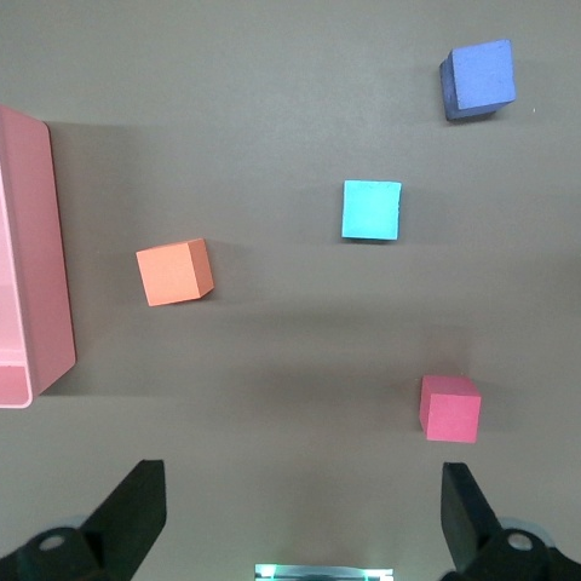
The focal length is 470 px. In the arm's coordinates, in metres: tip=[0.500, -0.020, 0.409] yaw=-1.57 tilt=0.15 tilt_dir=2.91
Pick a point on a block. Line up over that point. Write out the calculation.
Block: at (478, 73)
Where the gripper would land: (337, 268)
Offset right in the image: about 0.146 m
Offset up in the image: about 0.204 m
Image right, in the arm's axes = (cos(yaw), sin(yaw)) = (cos(-1.57), sin(-1.57)) = (0.001, -1.000)
Image up, in the arm's axes = (-sin(yaw), cos(yaw)) = (1.000, 0.001)
Move = offset right * image right + offset up * image up = 0.146 * (0.001, -1.000) + 0.204 * (1.000, 0.001) = (0.204, -0.146) m
Goal = tip + move = (0.500, -0.020) + (0.204, -0.146) = (0.704, -0.166) m
Distance to move = sqrt(0.204^2 + (-0.146)^2) = 0.251 m
Lined up before moving (within 0.02 m)? 0.251 >= 0.02, so no
